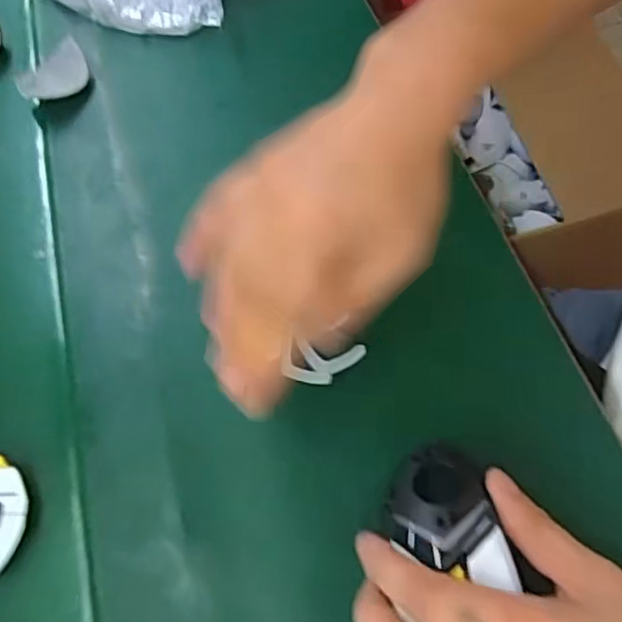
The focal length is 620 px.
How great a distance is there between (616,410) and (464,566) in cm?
15.9

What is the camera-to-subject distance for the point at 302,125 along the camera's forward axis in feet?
1.063

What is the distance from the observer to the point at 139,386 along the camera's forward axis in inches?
15.63

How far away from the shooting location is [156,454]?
386 millimetres

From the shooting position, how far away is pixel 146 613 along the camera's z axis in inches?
14.03

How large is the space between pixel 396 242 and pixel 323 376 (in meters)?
0.120

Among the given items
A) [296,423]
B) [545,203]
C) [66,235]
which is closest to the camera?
[296,423]

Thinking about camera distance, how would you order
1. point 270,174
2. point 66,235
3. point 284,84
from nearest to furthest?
point 270,174
point 66,235
point 284,84

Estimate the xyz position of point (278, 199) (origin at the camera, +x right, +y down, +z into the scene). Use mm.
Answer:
(-16, -57, 298)

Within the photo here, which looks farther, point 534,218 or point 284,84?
point 534,218

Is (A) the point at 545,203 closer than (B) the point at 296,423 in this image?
No

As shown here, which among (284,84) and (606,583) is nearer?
(606,583)

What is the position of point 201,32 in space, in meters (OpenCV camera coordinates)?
(-0.098, -0.250, 0.517)

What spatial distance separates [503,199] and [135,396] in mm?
657

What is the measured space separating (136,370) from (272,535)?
127 millimetres

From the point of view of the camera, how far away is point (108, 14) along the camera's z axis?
51.9 centimetres

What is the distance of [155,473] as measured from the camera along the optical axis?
0.383 meters

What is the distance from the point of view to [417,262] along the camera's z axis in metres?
0.310

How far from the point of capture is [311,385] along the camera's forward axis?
395 millimetres

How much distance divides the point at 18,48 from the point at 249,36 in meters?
0.220

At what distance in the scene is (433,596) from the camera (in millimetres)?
302

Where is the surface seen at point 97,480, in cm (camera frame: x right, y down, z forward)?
(-12.4, 9.3, 38.3)

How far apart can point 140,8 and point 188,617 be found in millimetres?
457
